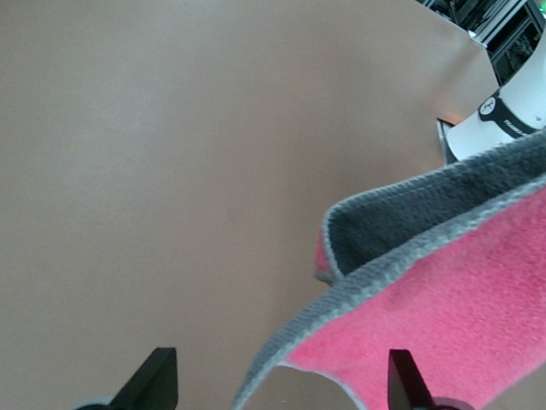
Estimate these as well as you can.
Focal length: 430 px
[request] Robot, how far up or down in your own frame do you need to shift to line up with the towel at (x=475, y=265) in inches? Tell me briefly.
[reply] Jog 1.3 inches up.
[request] In the direction the gripper is pointing, how far off is the towel at (x=475, y=265) in inches? Tell me briefly.
[reply] About 0.7 inches.
[request] Camera view: the towel at (x=475, y=265) left or right of the gripper? Tell me briefly.
[reply] Right, I think.
